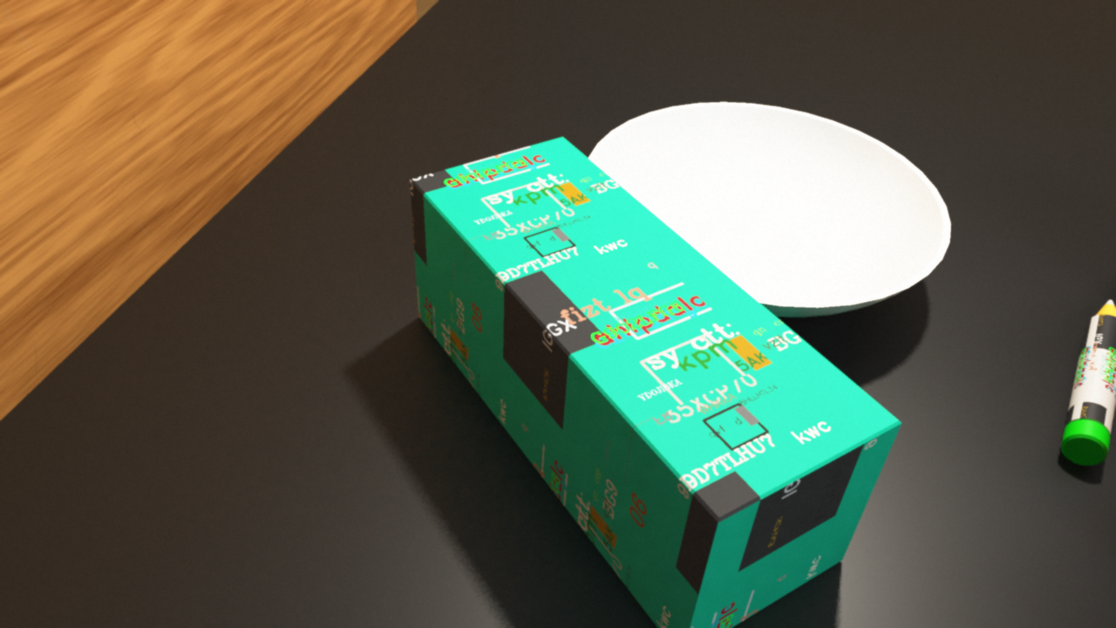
(1) camera to the box near (644, 385) distance pls
Tell me briefly.
Solution: Depth: 28.1 centimetres.
(2) How far away does the marker near (1093, 392) sit from the point where this was shot? Tell me briefly.
Solution: 37.0 centimetres, roughly.
(3) How far off is point (200, 185) from whoever took this picture? Tell me briefly.
Solution: Estimated at 68.9 centimetres.
(4) Relative to the camera, is point (776, 598) farther off than point (927, 166)? Answer yes or no.
Solution: No.
(5) What's the camera depth reading for point (16, 82)? Answer in a sentence.
Solution: The depth is 50.4 centimetres.
(6) Between the bowl near (784, 202) and point (594, 233), which is further from where the shot was taken? Answer in a sentence.
Solution: The bowl near (784, 202) is the more distant one.
(7) depth from camera for point (295, 332)
Tell me briefly.
Solution: 39.6 centimetres from the camera.
